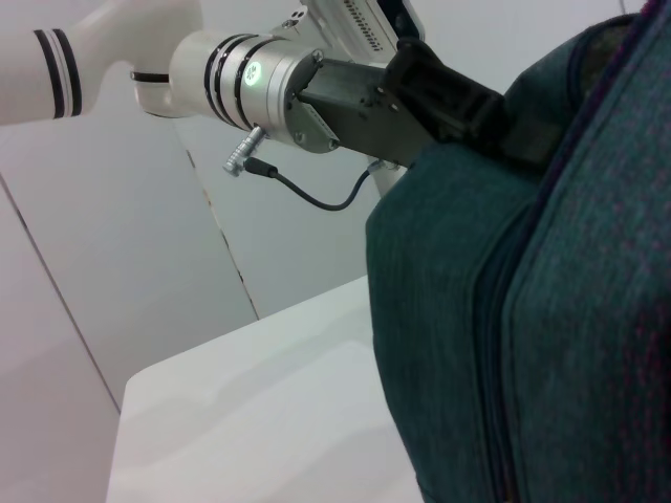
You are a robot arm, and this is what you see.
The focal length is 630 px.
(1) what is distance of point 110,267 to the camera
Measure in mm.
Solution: The camera is 1390 mm from point 110,267.
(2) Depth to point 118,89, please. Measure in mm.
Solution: About 1329 mm.
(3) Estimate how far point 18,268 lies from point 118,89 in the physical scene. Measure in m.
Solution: Roughly 0.431 m in a straight line.
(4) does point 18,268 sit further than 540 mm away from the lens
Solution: Yep.
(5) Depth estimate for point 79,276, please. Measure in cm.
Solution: I'd say 137.9 cm.
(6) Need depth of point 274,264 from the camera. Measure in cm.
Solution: About 142.9 cm from the camera.
